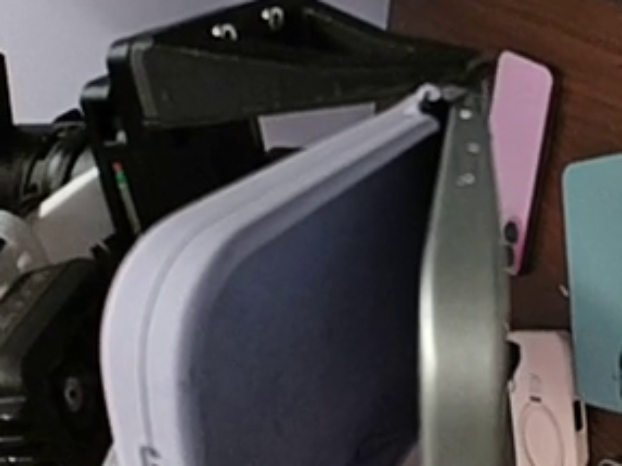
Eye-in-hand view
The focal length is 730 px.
(1) Could you estimate how far the surface at (493,40) is from the camera (millimetres)? No need to be exact. Answer in JSON.
Solution: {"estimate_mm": 503}
(2) Estimate how far from the lens the surface at (503,81) is. (in millimetres) No need to be exact. Answer in JSON.
Solution: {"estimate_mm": 477}
(3) What's the camera's distance to the surface at (206,96) (millimetres)? No need to be exact. Answer in JSON.
Solution: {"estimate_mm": 170}
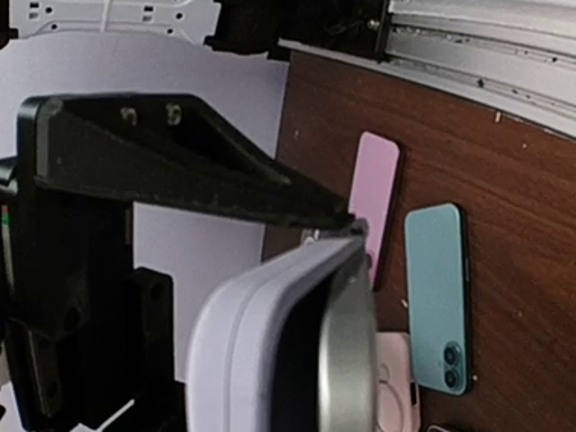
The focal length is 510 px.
(4) Could you estimate how far the surface at (149,108) is from the camera (millimetres)? No need to be exact. Answer in JSON.
Solution: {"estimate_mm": 141}
(5) Estimate how far from the lens the surface at (116,120) is. (in millimetres) No need to be exact. Answer in JSON.
Solution: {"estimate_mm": 126}
(6) What's the camera's distance to the surface at (406,350) (millimetres)? No need to be exact. Answer in JSON.
Solution: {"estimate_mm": 415}
